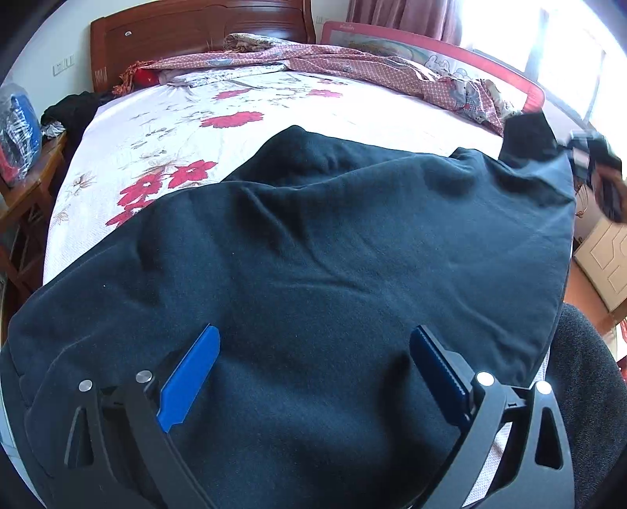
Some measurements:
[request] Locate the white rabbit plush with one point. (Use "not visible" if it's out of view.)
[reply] not visible
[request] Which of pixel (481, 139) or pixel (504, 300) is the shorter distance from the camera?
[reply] pixel (504, 300)
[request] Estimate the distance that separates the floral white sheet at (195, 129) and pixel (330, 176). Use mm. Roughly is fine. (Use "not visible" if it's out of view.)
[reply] 247
